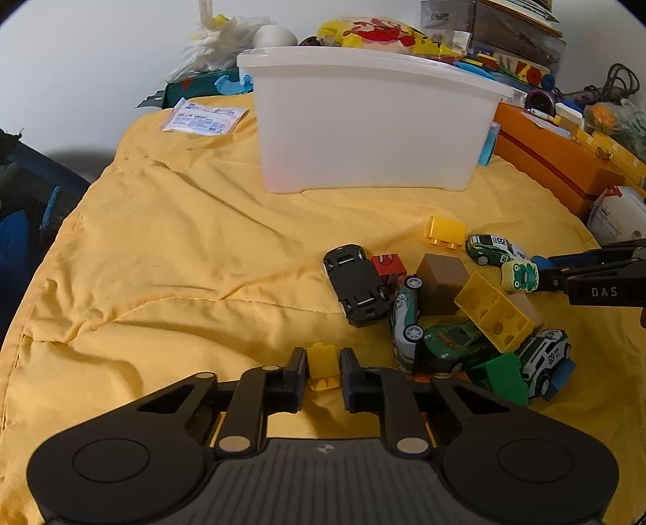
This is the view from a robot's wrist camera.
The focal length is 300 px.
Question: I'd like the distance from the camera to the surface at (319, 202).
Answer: Approx. 27.8 cm

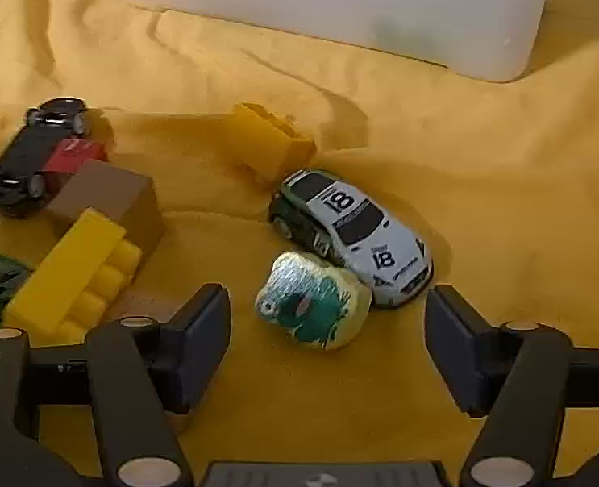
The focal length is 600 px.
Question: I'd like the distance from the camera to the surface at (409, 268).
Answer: Approx. 19.7 cm

